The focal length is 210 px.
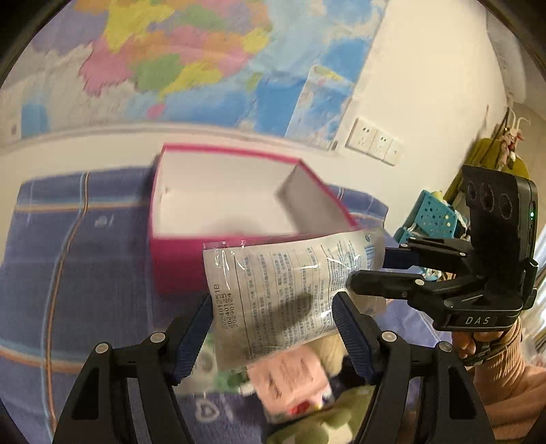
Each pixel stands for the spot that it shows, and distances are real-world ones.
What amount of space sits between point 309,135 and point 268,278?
1.396 feet

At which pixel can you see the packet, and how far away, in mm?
(276,290), 117 mm

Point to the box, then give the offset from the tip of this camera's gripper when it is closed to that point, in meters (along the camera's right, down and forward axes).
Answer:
[181, 262], offset (-0.096, -0.012, 0.073)

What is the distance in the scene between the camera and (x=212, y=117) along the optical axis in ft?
1.110

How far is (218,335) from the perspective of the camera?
111 mm

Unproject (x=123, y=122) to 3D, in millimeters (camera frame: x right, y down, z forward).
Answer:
(-278, -217, 268)

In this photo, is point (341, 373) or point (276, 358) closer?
point (276, 358)

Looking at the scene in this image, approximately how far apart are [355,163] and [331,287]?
52.2cm

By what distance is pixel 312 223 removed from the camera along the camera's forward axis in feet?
1.375

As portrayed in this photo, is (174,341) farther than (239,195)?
No

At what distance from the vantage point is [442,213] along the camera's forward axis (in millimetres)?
700

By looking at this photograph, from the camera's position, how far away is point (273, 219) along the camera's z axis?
430mm

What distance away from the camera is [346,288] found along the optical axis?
5.33 inches

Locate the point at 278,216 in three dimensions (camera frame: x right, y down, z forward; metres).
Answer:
(0.011, -0.049, 0.445)

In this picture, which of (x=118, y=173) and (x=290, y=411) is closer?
(x=290, y=411)

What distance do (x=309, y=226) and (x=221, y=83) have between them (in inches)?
13.11

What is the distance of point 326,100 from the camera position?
385 millimetres

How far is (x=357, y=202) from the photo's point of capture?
0.616 meters

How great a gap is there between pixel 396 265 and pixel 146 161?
1.457ft
